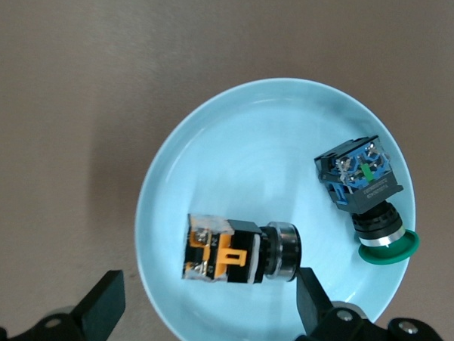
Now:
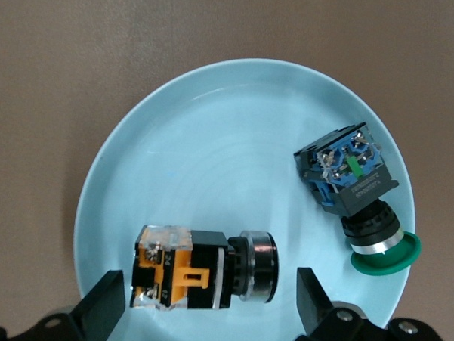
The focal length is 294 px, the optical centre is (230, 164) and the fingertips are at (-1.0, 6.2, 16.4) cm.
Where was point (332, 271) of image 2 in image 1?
[342, 261]
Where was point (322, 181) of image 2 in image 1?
[339, 183]
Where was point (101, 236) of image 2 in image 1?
[154, 221]
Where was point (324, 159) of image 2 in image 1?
[342, 165]
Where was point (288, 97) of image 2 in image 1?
[311, 111]
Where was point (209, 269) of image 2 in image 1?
[246, 250]
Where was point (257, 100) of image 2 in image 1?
[285, 112]
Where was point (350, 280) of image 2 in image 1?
[357, 268]
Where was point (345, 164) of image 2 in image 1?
[359, 170]
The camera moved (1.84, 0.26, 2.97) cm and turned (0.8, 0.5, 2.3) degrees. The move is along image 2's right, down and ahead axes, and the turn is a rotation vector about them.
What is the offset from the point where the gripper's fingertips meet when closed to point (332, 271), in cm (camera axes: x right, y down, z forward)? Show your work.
Same point in image 1: (342, 261)
Lens distortion: small
With the camera's turn undone = (342, 261) rotated by (-0.8, -0.5, -2.3) degrees = (343, 261)
Shift in x = 343 - 332 = 11 px
Pixels from centre = 343 - 230 = 113 px
Depth = (focal length · move right - pixels from centre · move ahead) / shift = (294 · 1.84 - 113 · 2.97) / 11 = (540.96 - 335.61) / 11 = 205.35 / 11 = 18.7 cm
Right of the camera = (x - centre x) · depth / focal length = (332 - 230) · 18.7 / 294 = 6.5 cm
Down from the camera = (y - centre y) · depth / focal length = (271 - 164) · 18.7 / 294 = 6.8 cm
Offset = (right, down, depth) - fingertips = (6.5, 6.8, 18.7) - (-1.0, 6.2, 16.4) = (7.5, 0.6, 2.3) cm
If I closed now, would that point be between the fingertips? no
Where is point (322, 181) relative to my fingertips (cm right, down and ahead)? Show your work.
Same point in image 1: (339, 183)
Lens distortion: small
With the camera's turn undone = (339, 183) rotated by (-0.8, -0.5, -2.3) degrees = (337, 183)
Shift in x = 337 - 322 = 15 px
Pixels from centre = 337 - 230 = 107 px
Depth = (focal length · move right - pixels from centre · move ahead) / shift = (294 · 1.84 - 107 · 2.97) / 15 = (540.96 - 317.79) / 15 = 223.17 / 15 = 14.9 cm
Right of the camera = (x - centre x) · depth / focal length = (322 - 230) · 14.9 / 294 = 4.7 cm
Down from the camera = (y - centre y) · depth / focal length = (181 - 164) · 14.9 / 294 = 0.9 cm
Offset = (right, down, depth) - fingertips = (4.7, 0.9, 14.9) - (-1.0, 6.2, 16.4) = (5.7, -5.3, -1.5) cm
If I closed now, would that point be between the fingertips? no
